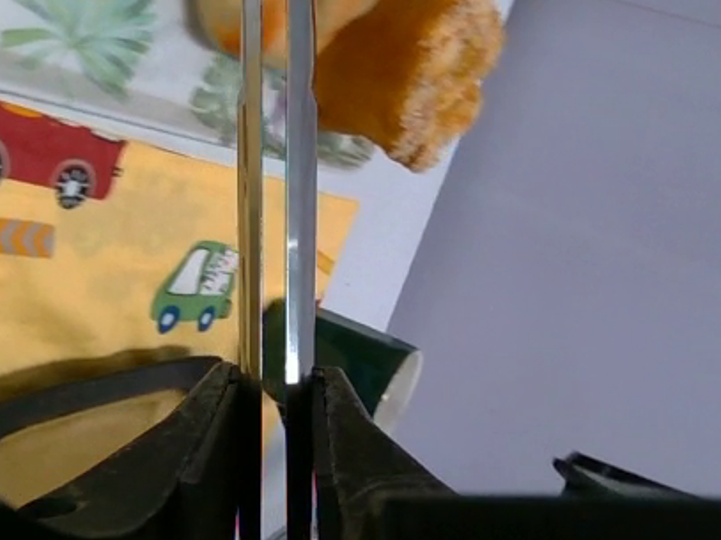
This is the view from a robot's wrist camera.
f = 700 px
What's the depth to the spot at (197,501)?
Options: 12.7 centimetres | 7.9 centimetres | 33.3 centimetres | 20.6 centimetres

7.9 centimetres

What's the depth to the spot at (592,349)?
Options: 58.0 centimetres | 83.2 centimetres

83.2 centimetres

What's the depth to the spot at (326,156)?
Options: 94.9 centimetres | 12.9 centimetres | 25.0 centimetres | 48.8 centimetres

48.8 centimetres

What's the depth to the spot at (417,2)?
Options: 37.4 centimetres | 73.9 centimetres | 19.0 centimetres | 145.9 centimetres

37.4 centimetres

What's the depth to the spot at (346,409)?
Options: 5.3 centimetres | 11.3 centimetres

11.3 centimetres

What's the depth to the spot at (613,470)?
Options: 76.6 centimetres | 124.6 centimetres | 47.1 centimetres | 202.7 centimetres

47.1 centimetres

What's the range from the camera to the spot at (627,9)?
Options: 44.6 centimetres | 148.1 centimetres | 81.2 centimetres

81.2 centimetres

